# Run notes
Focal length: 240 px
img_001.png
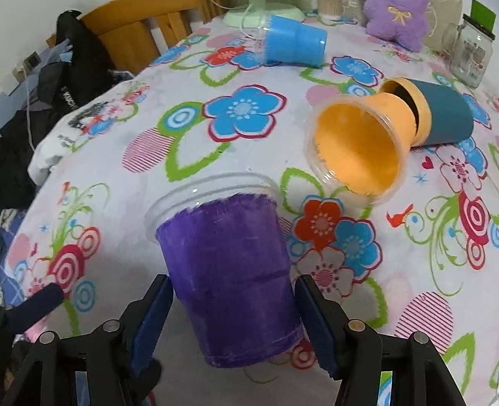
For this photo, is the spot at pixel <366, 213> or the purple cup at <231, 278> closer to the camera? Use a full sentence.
Of the purple cup at <231, 278> and the spot at pixel <366, 213>, the one nearer the lens is the purple cup at <231, 278>.
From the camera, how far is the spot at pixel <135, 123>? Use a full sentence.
The camera sees the spot at pixel <135, 123> at a depth of 24.5 cm.
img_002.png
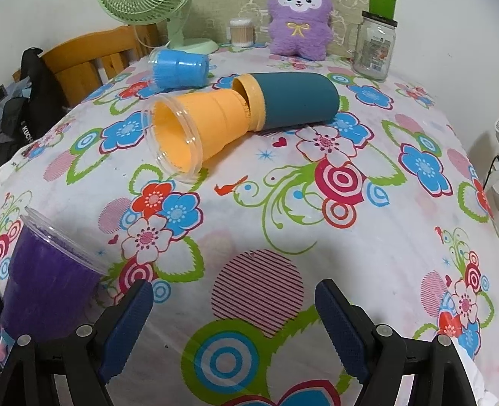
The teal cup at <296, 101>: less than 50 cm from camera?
yep
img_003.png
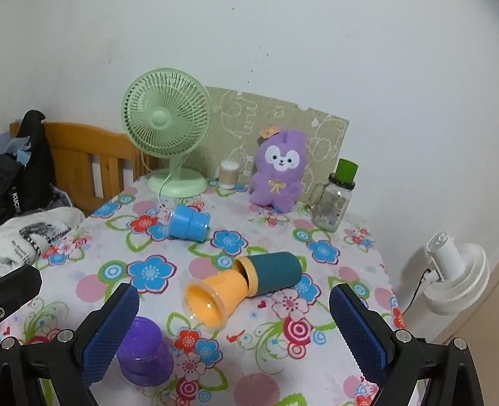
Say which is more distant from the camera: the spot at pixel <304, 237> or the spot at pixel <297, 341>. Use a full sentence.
Between the spot at pixel <304, 237> and the spot at pixel <297, 341>, the one lying at greater depth is the spot at pixel <304, 237>.
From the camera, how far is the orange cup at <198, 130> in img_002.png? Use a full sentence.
The z-distance from the camera to the orange cup at <198, 130> in img_002.png is 15.8 cm.
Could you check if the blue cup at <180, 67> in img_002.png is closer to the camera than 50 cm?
yep
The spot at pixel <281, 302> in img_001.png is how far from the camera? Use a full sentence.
The spot at pixel <281, 302> in img_001.png is at a depth of 9.7 cm.
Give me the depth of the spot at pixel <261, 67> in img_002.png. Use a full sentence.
The camera sees the spot at pixel <261, 67> in img_002.png at a depth of 37.9 cm.
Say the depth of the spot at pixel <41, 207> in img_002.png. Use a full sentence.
The z-distance from the camera to the spot at pixel <41, 207> in img_002.png is 18.9 cm.
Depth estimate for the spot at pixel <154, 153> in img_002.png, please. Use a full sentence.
The spot at pixel <154, 153> in img_002.png has a depth from the camera of 22.8 cm.
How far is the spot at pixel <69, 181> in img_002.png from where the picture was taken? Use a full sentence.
In camera coordinates, the spot at pixel <69, 181> in img_002.png has a depth of 21.1 cm.
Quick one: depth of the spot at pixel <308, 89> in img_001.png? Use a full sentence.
Relative to the camera, the spot at pixel <308, 89> in img_001.png sits at a depth of 23.7 cm.
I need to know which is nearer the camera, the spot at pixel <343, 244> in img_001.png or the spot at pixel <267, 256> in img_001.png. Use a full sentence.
Of the spot at pixel <343, 244> in img_001.png and the spot at pixel <267, 256> in img_001.png, the shallower in depth is the spot at pixel <267, 256> in img_001.png.
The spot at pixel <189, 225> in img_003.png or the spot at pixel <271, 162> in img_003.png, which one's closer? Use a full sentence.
Measured from the camera, the closer of the spot at pixel <271, 162> in img_003.png and the spot at pixel <189, 225> in img_003.png is the spot at pixel <189, 225> in img_003.png.
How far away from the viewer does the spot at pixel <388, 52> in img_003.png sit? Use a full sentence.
From the look of it, the spot at pixel <388, 52> in img_003.png is 49.0 cm from the camera.
